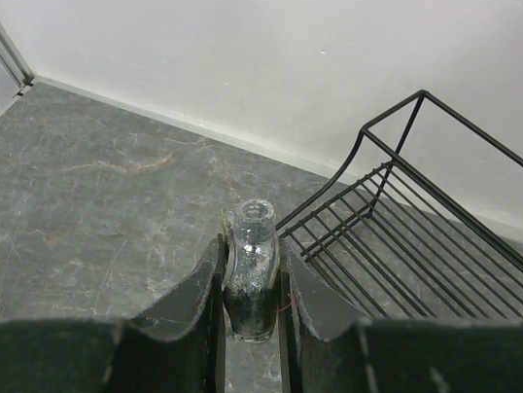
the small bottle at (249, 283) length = 5 cm
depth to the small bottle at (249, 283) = 12 cm
